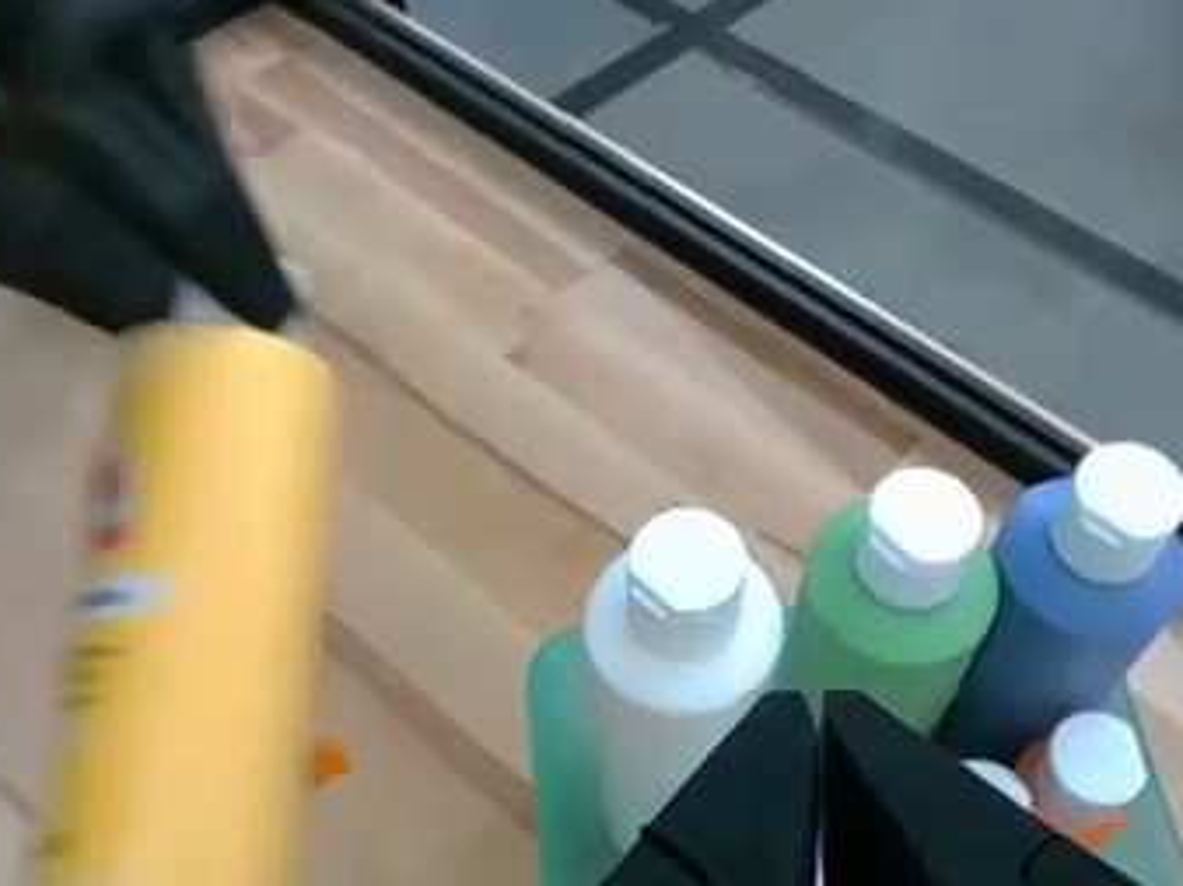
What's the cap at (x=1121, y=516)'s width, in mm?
24 mm.
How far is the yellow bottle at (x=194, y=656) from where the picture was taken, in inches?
9.1 in.
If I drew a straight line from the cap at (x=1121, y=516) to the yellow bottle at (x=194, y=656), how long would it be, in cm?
20.7 cm.
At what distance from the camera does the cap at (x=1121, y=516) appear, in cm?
26.8 cm.
